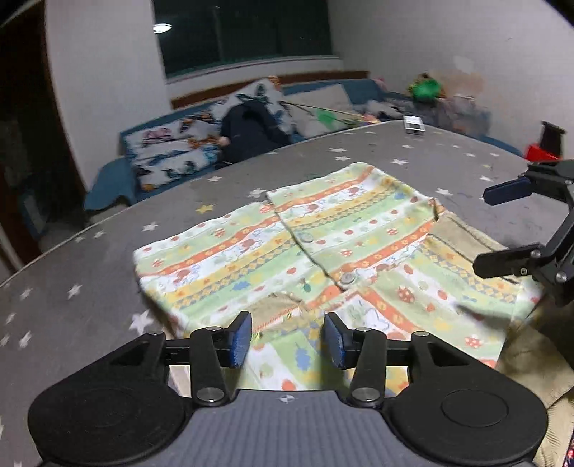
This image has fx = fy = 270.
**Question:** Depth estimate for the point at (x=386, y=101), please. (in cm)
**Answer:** 207 cm

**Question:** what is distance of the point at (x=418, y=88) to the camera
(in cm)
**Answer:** 170 cm

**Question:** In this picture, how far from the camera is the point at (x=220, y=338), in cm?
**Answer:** 10 cm

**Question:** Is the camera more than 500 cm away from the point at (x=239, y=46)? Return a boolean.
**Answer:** false

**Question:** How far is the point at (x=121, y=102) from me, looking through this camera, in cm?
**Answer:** 129 cm

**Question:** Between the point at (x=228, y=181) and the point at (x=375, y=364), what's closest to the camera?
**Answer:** the point at (x=375, y=364)

